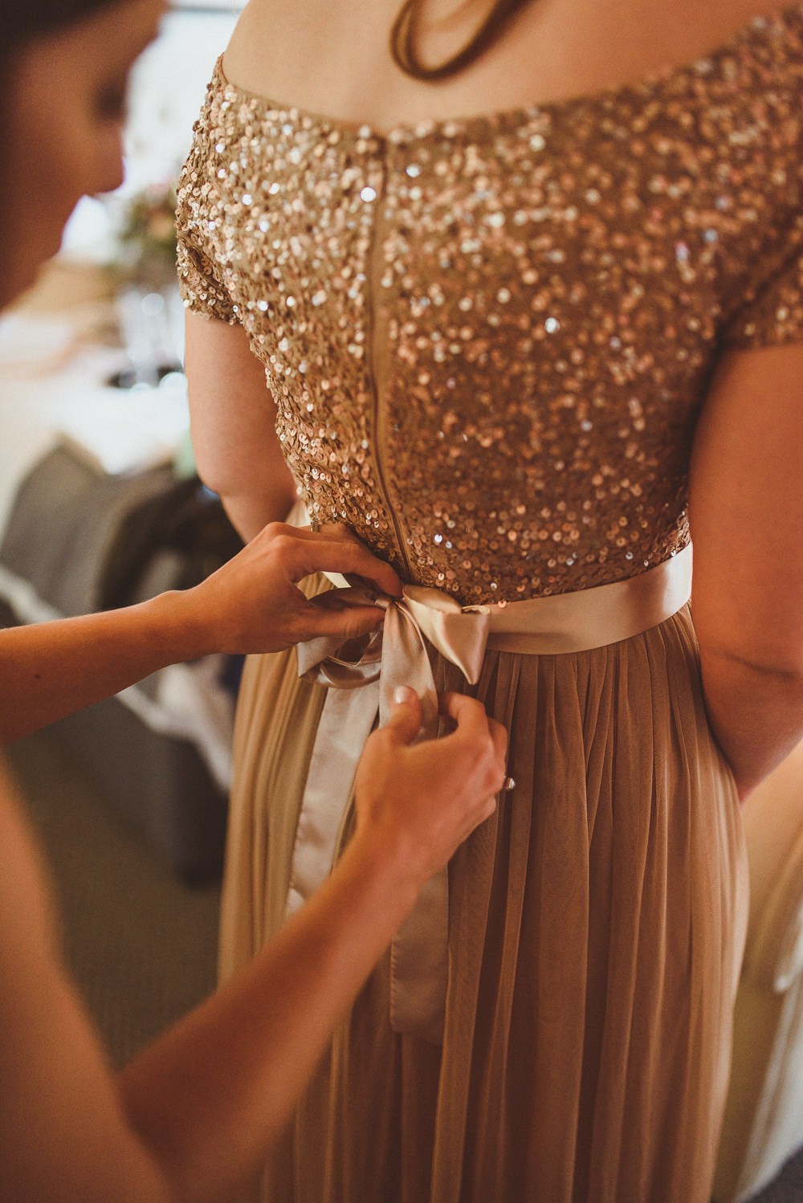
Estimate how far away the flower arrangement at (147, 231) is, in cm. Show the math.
Edges: (152, 186), (152, 291)
Physical size ≈ 35.0 cm
Size in pixels = 291 - 186 = 105 px
Focal length ≈ 910 px
Distance from the camera = focal length * physical size / size in pixels = 910 * 35.0 / 105 = 303.3 cm
